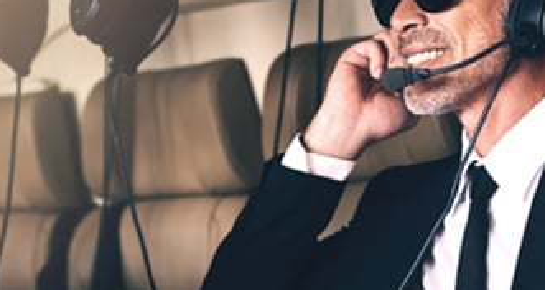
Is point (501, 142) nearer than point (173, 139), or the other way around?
point (501, 142)

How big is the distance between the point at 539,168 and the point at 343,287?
1.20 ft

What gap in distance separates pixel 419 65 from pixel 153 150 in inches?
49.9

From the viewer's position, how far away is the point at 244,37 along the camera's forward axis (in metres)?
3.01

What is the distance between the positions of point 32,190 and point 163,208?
1.64ft

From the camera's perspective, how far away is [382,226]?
1.87 m

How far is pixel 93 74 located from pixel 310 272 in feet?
5.09

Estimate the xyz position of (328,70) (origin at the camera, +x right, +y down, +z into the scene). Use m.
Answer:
(0.12, -0.17, 2.59)

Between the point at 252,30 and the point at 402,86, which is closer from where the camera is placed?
the point at 402,86

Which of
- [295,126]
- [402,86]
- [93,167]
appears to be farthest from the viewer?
[93,167]

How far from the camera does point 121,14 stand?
1565mm

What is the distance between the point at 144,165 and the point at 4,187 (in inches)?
20.5

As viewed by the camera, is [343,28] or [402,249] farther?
[343,28]

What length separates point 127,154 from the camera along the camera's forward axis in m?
2.99

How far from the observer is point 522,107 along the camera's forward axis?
5.94 feet

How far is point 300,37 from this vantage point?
9.44 feet

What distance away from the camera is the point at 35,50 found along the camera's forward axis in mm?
1954

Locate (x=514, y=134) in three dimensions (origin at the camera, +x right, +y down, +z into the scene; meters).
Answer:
(0.35, -0.02, 1.70)

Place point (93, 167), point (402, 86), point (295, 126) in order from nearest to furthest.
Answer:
point (402, 86) → point (295, 126) → point (93, 167)

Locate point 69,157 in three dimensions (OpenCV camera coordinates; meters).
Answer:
(-0.56, 0.03, 3.21)

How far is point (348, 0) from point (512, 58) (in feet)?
3.75

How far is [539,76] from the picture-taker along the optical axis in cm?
182

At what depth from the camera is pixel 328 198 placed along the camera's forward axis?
1.81m
